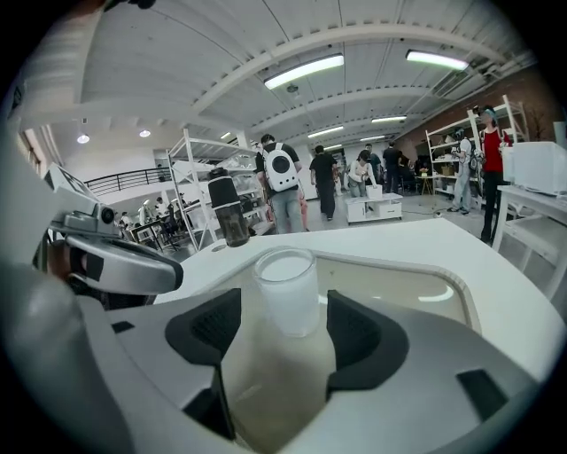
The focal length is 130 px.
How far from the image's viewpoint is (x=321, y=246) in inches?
11.99

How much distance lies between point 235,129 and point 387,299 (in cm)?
389.0

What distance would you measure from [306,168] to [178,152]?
4.615 m

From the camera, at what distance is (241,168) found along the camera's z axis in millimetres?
2327

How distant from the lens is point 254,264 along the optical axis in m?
0.287

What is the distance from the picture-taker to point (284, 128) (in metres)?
3.901

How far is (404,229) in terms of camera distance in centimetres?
26.7

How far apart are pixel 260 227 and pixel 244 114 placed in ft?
9.321

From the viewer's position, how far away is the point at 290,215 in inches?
64.36

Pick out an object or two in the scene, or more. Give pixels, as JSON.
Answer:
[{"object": "cup", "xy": [286, 288]}]

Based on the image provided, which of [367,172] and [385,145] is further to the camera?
[385,145]

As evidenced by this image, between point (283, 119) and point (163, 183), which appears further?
point (163, 183)

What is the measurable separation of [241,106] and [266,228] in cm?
283.2

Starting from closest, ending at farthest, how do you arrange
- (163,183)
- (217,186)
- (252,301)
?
(252,301)
(217,186)
(163,183)

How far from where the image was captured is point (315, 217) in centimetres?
336.9

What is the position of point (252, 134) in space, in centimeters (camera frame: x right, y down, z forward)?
(-92.1, -274.8, 354.8)

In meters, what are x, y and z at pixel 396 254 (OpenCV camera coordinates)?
(0.203, 0.053, 0.194)

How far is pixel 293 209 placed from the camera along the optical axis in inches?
63.01
